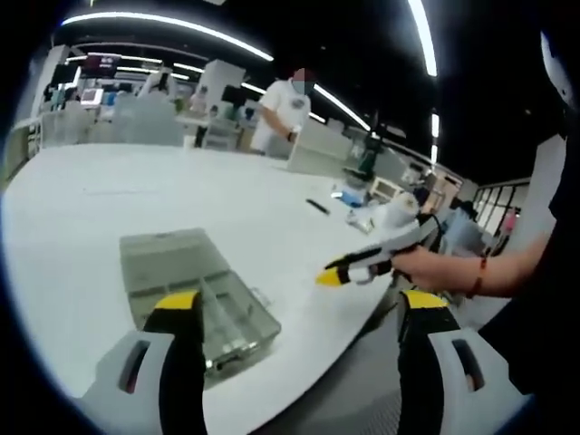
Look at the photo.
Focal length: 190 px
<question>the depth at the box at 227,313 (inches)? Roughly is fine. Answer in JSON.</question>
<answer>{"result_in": 8}</answer>
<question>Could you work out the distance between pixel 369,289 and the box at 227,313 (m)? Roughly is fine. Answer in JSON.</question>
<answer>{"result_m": 0.33}</answer>
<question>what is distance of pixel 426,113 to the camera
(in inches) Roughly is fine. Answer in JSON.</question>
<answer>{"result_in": 129}</answer>
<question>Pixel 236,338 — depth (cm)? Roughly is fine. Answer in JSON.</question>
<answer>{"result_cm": 17}</answer>
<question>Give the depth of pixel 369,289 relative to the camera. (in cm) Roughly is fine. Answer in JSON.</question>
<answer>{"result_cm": 41}</answer>
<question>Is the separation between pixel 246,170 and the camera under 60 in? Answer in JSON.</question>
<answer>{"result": true}</answer>
